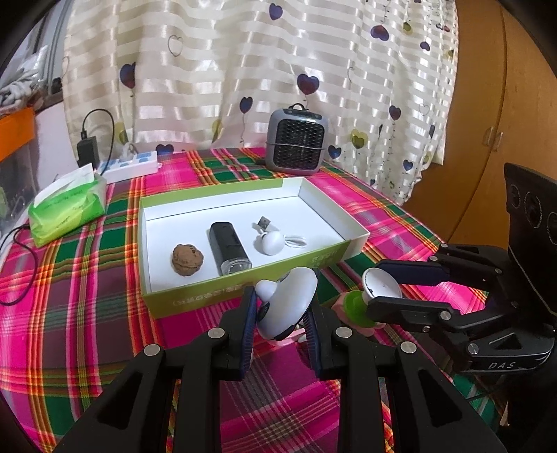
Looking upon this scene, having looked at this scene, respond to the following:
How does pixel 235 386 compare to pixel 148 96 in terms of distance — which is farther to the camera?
pixel 148 96

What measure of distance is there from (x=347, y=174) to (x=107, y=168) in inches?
21.36

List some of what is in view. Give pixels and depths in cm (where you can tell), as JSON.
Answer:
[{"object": "green tissue pack", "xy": [66, 206]}, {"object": "plaid cloth", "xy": [87, 313]}, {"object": "power strip", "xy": [128, 167], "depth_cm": 31.5}, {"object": "USB cable", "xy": [272, 240]}, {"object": "grey mini heater", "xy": [298, 140], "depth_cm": 38.2}, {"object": "shallow green box", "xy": [243, 289]}]

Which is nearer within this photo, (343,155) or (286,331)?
(286,331)

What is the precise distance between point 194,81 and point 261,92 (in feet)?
0.548

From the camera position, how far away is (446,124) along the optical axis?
66.4cm

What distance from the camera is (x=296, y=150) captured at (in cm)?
39.2

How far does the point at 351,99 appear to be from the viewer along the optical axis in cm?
55.6

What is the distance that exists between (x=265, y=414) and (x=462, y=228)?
43.67 inches

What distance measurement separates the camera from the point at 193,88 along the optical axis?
1.194 ft

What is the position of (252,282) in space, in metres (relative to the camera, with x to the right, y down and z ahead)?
(-0.023, 0.039, 0.178)

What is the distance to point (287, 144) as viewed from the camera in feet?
1.258

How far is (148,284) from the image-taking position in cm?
16.2

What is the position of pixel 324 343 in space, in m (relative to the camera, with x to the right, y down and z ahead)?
(0.018, 0.041, 0.074)

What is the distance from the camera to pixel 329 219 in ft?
0.962

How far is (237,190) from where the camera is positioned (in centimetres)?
28.2

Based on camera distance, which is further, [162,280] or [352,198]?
[352,198]

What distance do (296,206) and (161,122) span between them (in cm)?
36.0
